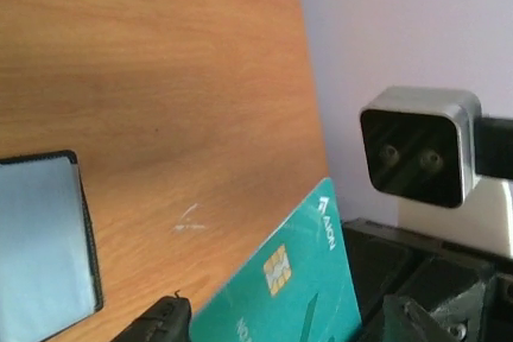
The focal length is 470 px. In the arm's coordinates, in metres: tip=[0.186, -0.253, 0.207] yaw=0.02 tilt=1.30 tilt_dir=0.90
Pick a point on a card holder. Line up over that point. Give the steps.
Card holder: at (17, 278)
Going straight down, the gripper lands at: (223, 321)
Offset right in the picture ≈ 0.076 m, ignoring height (the point only appears left of the landing spot because of the viewpoint)
Offset up in the picture ≈ 0.025 m
Picture right, in the arm's axes = (cos(yaw), sin(yaw)) = (cos(0.02), sin(0.02)) = (1.000, 0.020)
Picture up, in the arm's axes = (-sin(yaw), cos(yaw)) = (-0.020, 1.000)
Move = offset right * picture right + offset up * picture up = 0.076 * (1.000, 0.020) + 0.025 * (-0.020, 1.000) = (0.075, 0.027) m
New position = tip + move = (0.186, -0.253) + (0.075, 0.027) = (0.261, -0.226) m
Distance to move = sqrt(0.075^2 + 0.027^2) = 0.080 m
Lined up before the move (within 0.02 m)? 0.080 >= 0.02, so no
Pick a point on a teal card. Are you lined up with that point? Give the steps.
Teal card: at (265, 337)
Going straight down, the gripper lands at: (223, 321)
Offset right in the picture ≈ 0.018 m
Offset up in the picture ≈ -0.002 m
Picture right, in the arm's axes = (cos(yaw), sin(yaw)) = (cos(0.02), sin(0.02)) = (1.000, 0.020)
Picture up, in the arm's axes = (-sin(yaw), cos(yaw)) = (-0.020, 1.000)
Move = offset right * picture right + offset up * picture up = 0.018 * (1.000, 0.020) + (-0.002) * (-0.020, 1.000) = (0.018, -0.002) m
New position = tip + move = (0.186, -0.253) + (0.018, -0.002) = (0.204, -0.255) m
Distance to move = sqrt(0.018^2 + (-0.002)^2) = 0.018 m
Lined up (within 0.02 m)? 0.018 < 0.02, so yes
